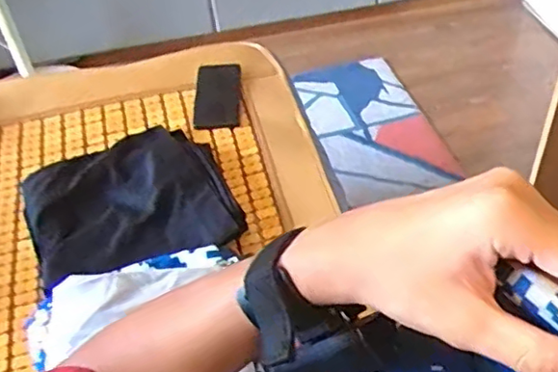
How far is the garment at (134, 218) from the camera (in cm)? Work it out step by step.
Edges: (27, 228), (223, 177)
True span ~ 28.4 cm
Apparent span = sqrt((223 - 27)**2 + (228 - 177)**2) = 203 px
Focal length ~ 610 px
Depth = focal length * true span / apparent span = 610 * 28.4 / 203 = 85.3 cm
